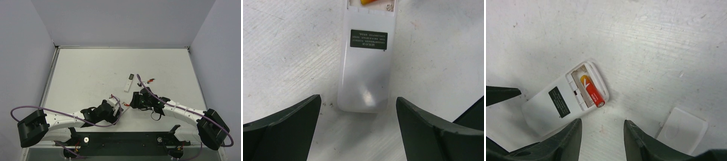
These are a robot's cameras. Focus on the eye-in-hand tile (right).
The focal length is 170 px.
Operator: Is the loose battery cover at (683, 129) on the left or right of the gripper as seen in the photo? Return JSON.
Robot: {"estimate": "right"}
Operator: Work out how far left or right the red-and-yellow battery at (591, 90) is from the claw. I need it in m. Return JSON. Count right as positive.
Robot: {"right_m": -0.012}
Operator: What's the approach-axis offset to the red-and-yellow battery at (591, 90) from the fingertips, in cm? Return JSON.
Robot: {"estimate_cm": 4.6}
